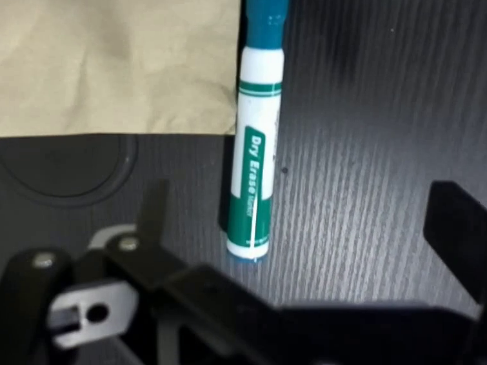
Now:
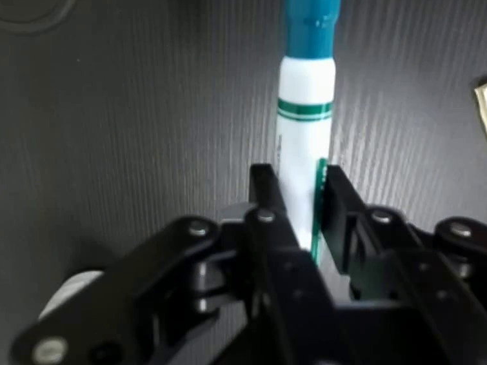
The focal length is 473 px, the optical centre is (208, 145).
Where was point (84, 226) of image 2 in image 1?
out of view
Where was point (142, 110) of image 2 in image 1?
hidden
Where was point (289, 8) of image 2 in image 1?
moved
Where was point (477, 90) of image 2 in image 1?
out of view
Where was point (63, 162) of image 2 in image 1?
hidden
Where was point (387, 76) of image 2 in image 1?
hidden
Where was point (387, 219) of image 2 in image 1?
on the gripper
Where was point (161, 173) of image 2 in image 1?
hidden
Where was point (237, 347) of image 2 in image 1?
on the gripper
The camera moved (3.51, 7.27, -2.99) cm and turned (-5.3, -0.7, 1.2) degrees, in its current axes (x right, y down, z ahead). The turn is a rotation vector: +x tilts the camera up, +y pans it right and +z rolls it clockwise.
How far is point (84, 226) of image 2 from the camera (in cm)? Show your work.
Match in image 1: out of view, so can't triangulate
Depth by eye ~ 32.8 cm
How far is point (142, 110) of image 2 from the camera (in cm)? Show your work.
Match in image 1: hidden, so can't triangulate
Depth by eye ~ 28.4 cm
